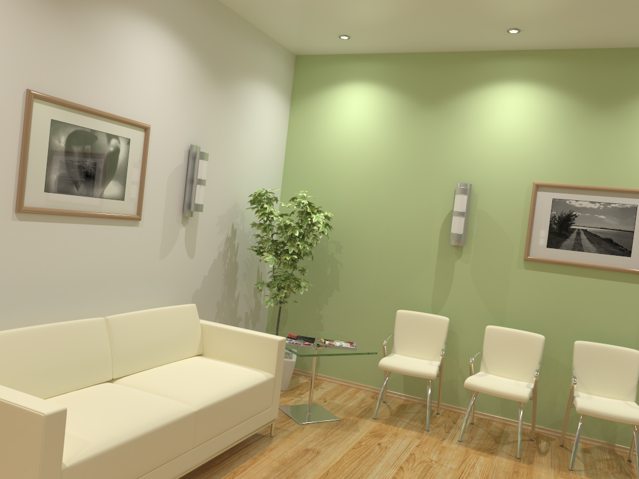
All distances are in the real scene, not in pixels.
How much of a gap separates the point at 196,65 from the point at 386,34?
1725 millimetres

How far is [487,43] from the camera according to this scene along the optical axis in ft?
16.1

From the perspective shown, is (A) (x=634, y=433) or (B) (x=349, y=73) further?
(B) (x=349, y=73)

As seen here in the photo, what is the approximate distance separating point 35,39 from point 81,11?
1.31 ft

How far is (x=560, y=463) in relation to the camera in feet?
13.8

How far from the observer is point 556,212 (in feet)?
15.8

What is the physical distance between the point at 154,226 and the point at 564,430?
3659mm

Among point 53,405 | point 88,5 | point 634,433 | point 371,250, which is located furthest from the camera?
point 371,250

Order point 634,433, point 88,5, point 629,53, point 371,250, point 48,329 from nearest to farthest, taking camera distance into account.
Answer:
point 48,329, point 88,5, point 634,433, point 629,53, point 371,250

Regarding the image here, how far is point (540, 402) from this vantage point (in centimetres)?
486

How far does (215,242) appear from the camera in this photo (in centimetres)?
495

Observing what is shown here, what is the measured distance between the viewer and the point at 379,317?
17.9 ft

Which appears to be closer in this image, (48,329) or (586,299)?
(48,329)

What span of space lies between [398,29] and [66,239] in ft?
10.5

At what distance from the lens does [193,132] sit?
14.7 ft

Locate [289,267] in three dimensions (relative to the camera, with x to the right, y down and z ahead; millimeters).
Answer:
(-277, 265, 5166)

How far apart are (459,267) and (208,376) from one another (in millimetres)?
2615

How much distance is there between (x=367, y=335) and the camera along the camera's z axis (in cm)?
552

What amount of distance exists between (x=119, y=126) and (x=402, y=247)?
9.32 feet

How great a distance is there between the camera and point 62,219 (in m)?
3.43

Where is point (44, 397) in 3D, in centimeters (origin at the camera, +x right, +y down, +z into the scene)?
(-146, 84, 295)

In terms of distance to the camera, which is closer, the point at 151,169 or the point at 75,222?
the point at 75,222

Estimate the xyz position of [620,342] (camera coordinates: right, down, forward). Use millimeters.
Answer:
(2508, 855, 4609)
